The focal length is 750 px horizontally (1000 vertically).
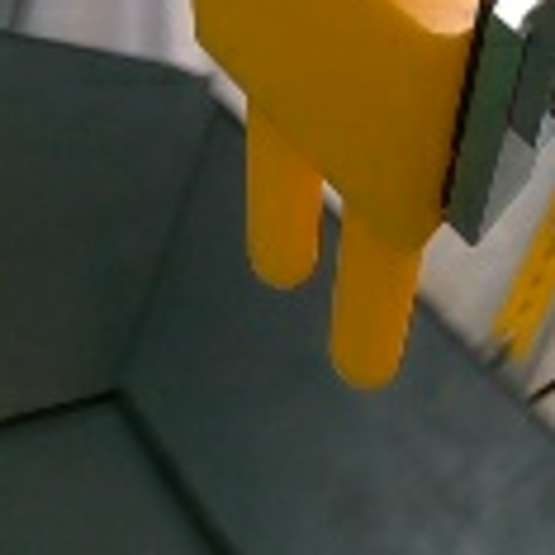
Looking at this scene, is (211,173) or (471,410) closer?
(471,410)

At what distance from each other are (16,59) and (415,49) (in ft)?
1.573

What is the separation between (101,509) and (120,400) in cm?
9.1

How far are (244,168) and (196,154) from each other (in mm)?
47

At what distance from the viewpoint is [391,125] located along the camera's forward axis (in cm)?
13.4

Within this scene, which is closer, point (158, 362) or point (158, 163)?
point (158, 362)

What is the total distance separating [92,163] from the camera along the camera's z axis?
0.584 metres

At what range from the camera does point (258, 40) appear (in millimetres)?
148

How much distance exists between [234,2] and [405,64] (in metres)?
0.041

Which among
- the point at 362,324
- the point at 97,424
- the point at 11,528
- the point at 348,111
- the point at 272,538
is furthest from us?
the point at 97,424

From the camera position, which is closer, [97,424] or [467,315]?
[97,424]

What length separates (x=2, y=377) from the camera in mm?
515

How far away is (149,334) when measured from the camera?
60.4cm

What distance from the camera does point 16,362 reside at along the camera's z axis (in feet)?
1.719

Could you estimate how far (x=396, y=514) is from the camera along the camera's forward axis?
51.2cm

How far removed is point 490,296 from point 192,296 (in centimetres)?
25.0

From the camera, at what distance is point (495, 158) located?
12.6cm

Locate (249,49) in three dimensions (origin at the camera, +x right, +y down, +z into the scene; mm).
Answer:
(-6, -36, 152)

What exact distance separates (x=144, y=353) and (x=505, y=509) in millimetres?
284

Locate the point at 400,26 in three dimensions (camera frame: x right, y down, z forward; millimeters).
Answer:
(21, -31, 121)

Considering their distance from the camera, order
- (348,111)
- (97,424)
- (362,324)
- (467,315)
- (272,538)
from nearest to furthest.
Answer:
(348,111)
(362,324)
(272,538)
(97,424)
(467,315)

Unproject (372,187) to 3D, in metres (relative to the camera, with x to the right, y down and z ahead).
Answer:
(0.019, -0.013, 0.145)

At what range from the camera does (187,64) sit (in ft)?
2.850
